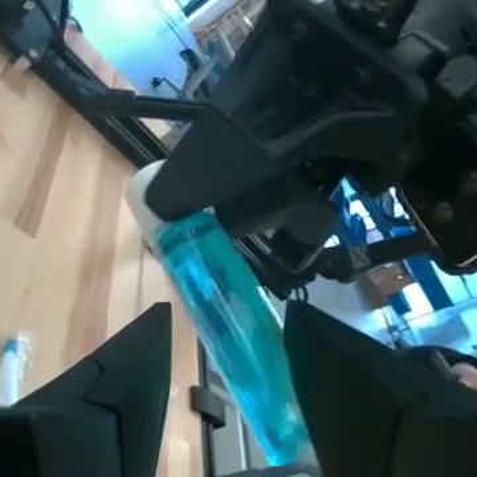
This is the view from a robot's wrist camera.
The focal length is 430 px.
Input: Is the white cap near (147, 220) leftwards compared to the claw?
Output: Yes
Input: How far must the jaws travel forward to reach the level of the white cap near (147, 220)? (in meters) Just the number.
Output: 0.026
